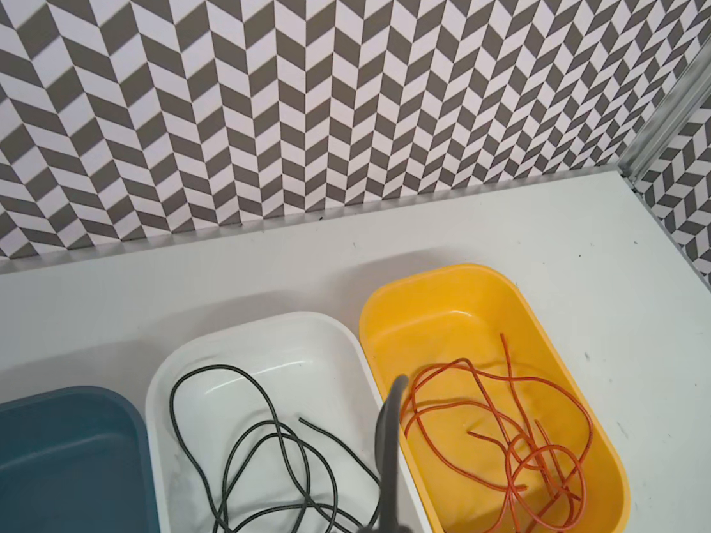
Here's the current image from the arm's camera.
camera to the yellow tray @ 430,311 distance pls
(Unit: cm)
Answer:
Its depth is about 45.2 cm.
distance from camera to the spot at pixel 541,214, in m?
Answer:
Its depth is about 0.585 m.
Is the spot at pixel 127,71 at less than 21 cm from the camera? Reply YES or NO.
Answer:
NO
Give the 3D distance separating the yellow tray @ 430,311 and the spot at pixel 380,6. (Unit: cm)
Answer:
It's about 27.1 cm.
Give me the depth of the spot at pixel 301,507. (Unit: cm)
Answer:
32.8 cm, roughly.
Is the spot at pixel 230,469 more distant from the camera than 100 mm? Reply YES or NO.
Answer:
YES
